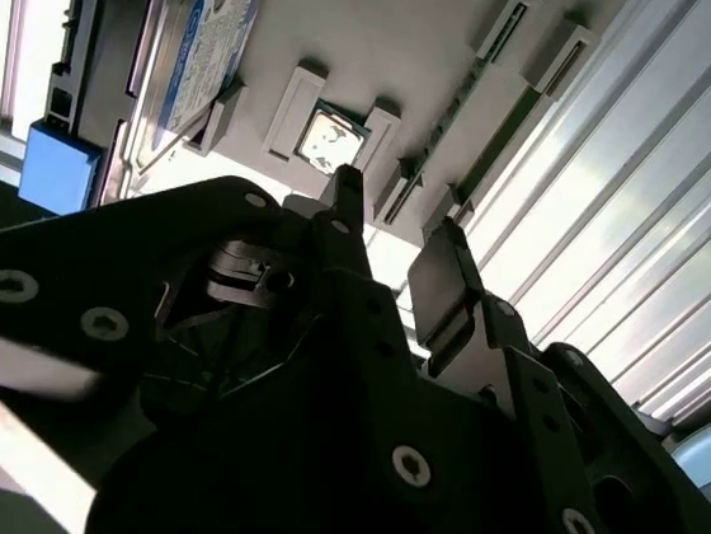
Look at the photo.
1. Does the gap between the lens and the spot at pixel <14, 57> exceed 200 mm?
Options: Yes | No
Yes
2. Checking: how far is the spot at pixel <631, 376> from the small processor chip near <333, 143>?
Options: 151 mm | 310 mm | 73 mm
310 mm
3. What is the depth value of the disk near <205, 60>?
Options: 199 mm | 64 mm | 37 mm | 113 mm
199 mm
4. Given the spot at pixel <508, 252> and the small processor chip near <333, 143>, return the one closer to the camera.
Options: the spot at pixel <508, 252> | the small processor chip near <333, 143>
the small processor chip near <333, 143>
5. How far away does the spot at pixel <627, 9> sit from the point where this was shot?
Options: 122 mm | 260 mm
260 mm
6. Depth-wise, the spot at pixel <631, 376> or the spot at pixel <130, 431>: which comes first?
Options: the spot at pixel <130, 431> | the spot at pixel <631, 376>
the spot at pixel <130, 431>
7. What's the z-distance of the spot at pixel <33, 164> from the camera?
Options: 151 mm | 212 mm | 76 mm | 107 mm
151 mm
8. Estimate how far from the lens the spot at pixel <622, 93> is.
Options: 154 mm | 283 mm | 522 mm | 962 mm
283 mm
